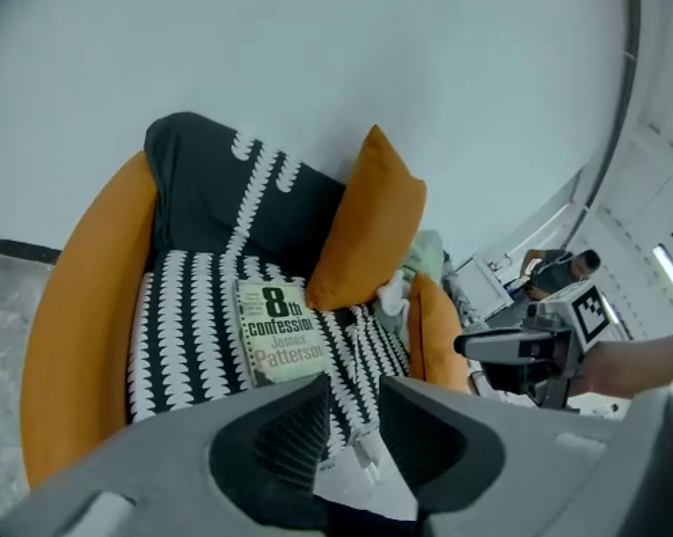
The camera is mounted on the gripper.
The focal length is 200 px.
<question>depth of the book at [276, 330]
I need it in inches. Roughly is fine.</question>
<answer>The depth is 17 in.</answer>
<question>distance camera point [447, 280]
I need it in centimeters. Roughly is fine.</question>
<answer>That's 119 cm.</answer>
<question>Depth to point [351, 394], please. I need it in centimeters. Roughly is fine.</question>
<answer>Around 46 cm.</answer>
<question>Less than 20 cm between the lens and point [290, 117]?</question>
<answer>no</answer>
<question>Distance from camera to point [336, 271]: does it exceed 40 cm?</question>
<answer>yes</answer>
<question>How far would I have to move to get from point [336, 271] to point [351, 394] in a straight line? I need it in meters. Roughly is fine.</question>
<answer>The distance is about 0.33 m.</answer>
